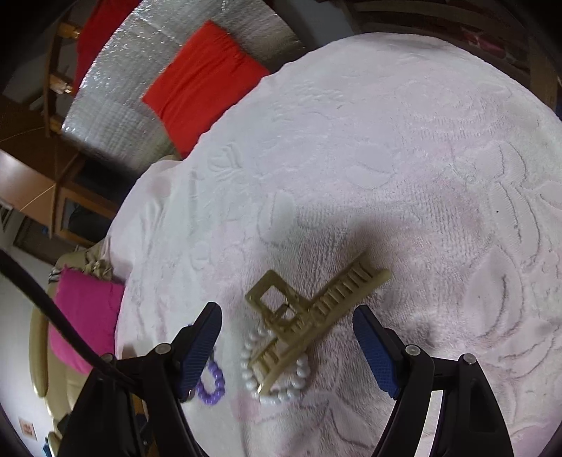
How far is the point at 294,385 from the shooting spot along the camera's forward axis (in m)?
0.135

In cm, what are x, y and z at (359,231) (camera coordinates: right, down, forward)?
(5.5, -1.3, 15.3)

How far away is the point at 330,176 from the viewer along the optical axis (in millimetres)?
184

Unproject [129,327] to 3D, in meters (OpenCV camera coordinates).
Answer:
(-0.371, 0.189, 0.394)

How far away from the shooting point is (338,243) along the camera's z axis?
0.160 meters

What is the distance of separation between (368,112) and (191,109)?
0.605m

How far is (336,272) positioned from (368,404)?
0.317 ft

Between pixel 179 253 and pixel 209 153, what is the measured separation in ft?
0.730

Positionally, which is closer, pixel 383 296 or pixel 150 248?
pixel 383 296

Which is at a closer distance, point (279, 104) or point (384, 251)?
point (384, 251)

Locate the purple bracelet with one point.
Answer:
(213, 383)

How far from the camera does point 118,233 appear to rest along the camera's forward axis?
1.877 ft

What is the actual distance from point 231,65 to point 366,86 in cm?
51.9

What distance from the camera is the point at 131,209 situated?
54.6cm

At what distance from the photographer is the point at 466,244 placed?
101mm

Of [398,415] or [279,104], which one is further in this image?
[279,104]

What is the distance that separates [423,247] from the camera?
120mm

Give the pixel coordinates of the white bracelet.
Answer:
[278,373]

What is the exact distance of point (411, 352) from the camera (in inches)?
2.65
